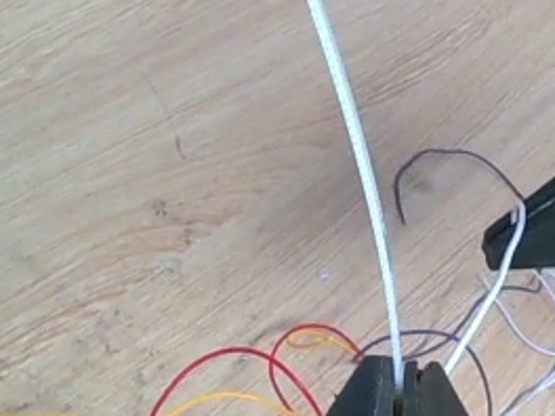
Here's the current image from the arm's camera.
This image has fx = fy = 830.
Estimate depth: pixel (x=129, y=215). Use mm.
Answer: It's about 431 millimetres away.
From where this photo was taken, how far away is pixel (x=482, y=217) (mm)?
Answer: Looks like 513 millimetres.
Does the camera see pixel (x=358, y=297) at a greater distance than pixel (x=40, y=410)?
Answer: Yes
what is distance of pixel (x=62, y=152) to the camera
Use mm.
Answer: Its depth is about 439 millimetres.
Could you check if pixel (x=400, y=278) is closer to the camera than 580 millimetres?
Answer: Yes
distance camera pixel (x=242, y=99)
Use mm.
Answer: About 500 millimetres from the camera.
